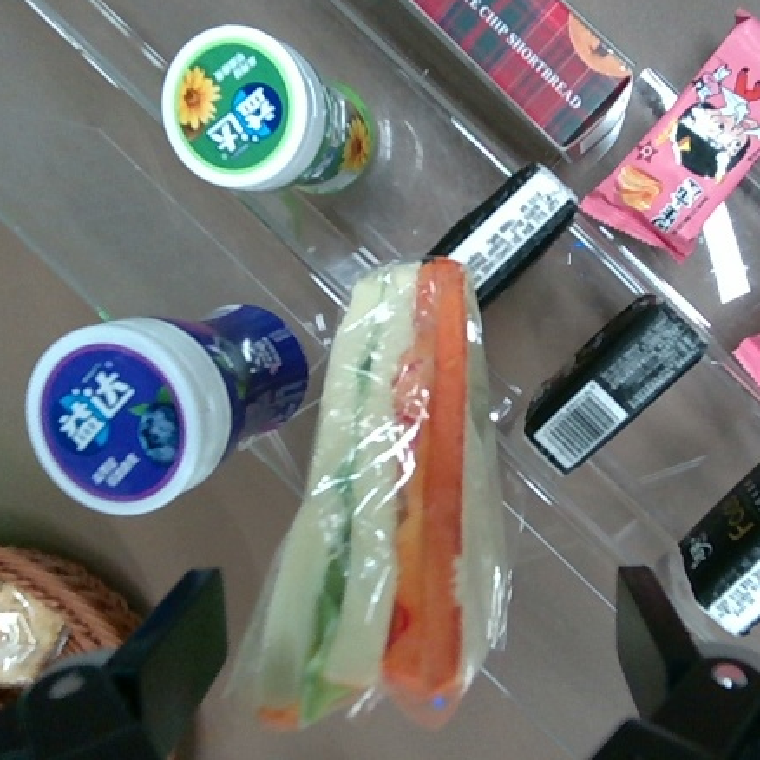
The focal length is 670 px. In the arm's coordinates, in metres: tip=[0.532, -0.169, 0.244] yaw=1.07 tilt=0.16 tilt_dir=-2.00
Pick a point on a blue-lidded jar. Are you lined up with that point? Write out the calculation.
Blue-lidded jar: pixel (139, 403)
Spot straight below the gripper: (440, 546)
Gap right in the picture ~ -0.083 m
Gap up in the picture ~ 0.035 m
Picture right, in the arm's axes = (cos(yaw), sin(yaw)) = (cos(1.07), sin(1.07)) = (0.480, 0.877)
Picture up, in the arm's axes = (-sin(yaw), cos(yaw)) = (-0.877, 0.480)
Move = gap right * picture right + gap up * picture up = -0.083 * (0.480, 0.877) + 0.035 * (-0.877, 0.480) = (-0.071, -0.056) m
Goal = tip + move = (0.532, -0.169) + (-0.071, -0.056) = (0.461, -0.225) m
Length of the move = sqrt((-0.071)**2 + (-0.056)**2) = 0.090 m
Lined up (within 0.02 m)? 0.090 >= 0.02, so no
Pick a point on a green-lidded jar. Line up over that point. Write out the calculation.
Green-lidded jar: pixel (255, 122)
Spot straight below the gripper: (440, 546)
Gap right in the picture ~ -0.075 m
Gap up in the picture ~ 0.120 m
Picture right, in the arm's axes = (cos(yaw), sin(yaw)) = (cos(1.07), sin(1.07)) = (0.480, 0.877)
Picture up, in the arm's axes = (-sin(yaw), cos(yaw)) = (-0.877, 0.480)
Move = gap right * picture right + gap up * picture up = -0.075 * (0.480, 0.877) + 0.120 * (-0.877, 0.480) = (-0.141, -0.008) m
Goal = tip + move = (0.532, -0.169) + (-0.141, -0.008) = (0.391, -0.177) m
Length of the move = sqrt((-0.141)**2 + (-0.008)**2) = 0.141 m
Lined up already (within 0.02 m)? 0.141 >= 0.02, so no
